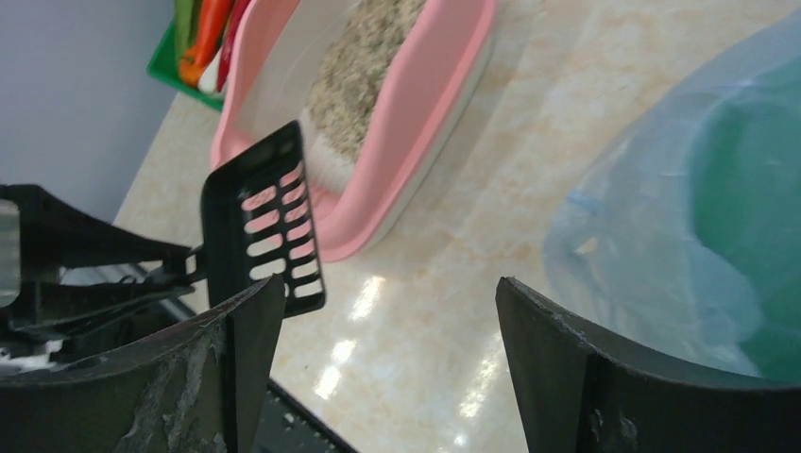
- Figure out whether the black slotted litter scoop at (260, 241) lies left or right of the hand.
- Left
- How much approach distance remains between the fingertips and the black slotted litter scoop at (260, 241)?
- Approximately 8.4 centimetres
